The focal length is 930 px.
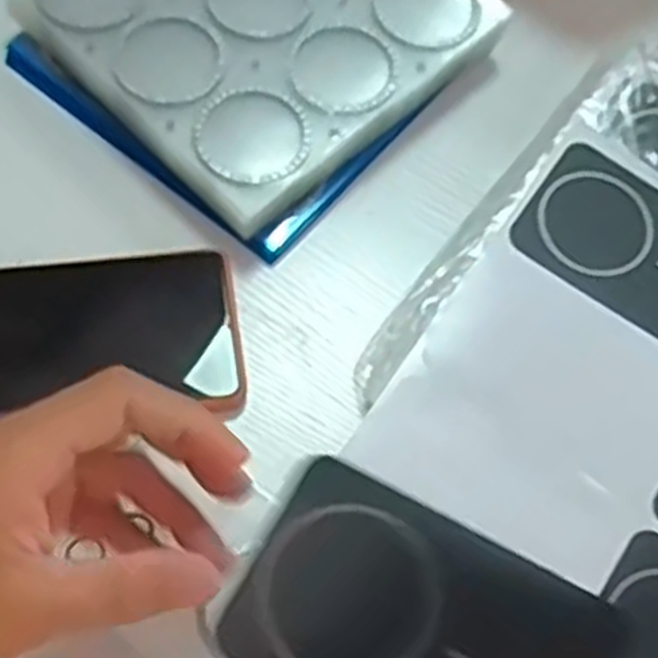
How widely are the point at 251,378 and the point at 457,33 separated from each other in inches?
7.96

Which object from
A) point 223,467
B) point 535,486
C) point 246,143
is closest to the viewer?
point 223,467

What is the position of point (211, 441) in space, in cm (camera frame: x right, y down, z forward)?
(-3.6, 3.4, 27.9)

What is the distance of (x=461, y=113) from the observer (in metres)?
0.490

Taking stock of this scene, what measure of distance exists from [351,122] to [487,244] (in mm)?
85

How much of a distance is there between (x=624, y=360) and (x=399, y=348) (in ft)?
0.331

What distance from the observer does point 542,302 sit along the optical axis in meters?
0.428

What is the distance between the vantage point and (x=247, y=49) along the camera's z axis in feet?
1.501

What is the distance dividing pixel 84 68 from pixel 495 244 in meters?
0.210

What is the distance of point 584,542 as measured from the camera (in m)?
0.379

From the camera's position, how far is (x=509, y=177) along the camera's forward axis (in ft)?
1.510

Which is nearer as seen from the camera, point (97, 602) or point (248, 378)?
point (97, 602)

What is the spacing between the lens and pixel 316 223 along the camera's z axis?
0.452m

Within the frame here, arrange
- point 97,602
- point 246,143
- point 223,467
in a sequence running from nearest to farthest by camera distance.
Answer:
point 97,602, point 223,467, point 246,143

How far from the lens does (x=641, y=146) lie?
470mm

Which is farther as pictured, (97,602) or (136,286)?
(136,286)

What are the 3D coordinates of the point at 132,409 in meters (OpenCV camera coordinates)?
(-0.057, 0.023, 0.265)

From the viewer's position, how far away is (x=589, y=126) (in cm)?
47.0

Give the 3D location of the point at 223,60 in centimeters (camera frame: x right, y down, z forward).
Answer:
(-5.0, -12.5, 45.1)

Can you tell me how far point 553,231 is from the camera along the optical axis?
0.441 metres

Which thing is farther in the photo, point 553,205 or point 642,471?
point 553,205

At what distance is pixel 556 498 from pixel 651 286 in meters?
0.115

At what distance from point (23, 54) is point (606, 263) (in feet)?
0.983
